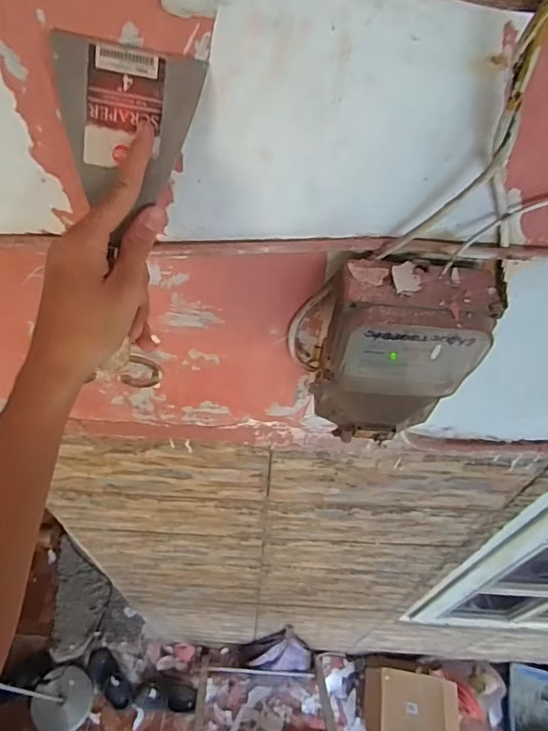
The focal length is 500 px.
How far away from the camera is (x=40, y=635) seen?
2.204 m

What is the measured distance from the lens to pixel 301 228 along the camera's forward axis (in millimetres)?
425

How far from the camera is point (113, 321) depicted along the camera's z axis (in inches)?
12.98

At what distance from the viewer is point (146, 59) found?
320 millimetres

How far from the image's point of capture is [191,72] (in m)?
0.320

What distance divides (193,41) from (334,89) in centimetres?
9.4

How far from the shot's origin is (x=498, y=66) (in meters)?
0.314

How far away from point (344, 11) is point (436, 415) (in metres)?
0.480

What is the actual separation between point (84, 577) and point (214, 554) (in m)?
1.459

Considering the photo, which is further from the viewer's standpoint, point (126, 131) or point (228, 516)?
point (228, 516)

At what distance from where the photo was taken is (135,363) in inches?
23.25

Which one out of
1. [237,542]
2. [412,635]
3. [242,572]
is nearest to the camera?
[237,542]

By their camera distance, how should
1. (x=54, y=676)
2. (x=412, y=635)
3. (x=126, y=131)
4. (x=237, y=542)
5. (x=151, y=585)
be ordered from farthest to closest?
(x=54, y=676) → (x=412, y=635) → (x=151, y=585) → (x=237, y=542) → (x=126, y=131)

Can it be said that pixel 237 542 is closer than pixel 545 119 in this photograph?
No

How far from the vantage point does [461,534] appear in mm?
942

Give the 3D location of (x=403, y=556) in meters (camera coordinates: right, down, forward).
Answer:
(0.272, 0.401, 1.058)

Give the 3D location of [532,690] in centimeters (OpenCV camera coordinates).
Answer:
(100.4, 126.6, 195.8)

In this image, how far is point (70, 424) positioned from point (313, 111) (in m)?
0.533

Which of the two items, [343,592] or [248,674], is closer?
[343,592]

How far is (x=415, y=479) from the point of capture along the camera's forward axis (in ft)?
2.522

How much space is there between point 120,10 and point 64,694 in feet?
8.024

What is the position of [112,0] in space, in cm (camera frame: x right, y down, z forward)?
(-9.6, -21.6, 29.9)

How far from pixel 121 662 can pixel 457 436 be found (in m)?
2.045
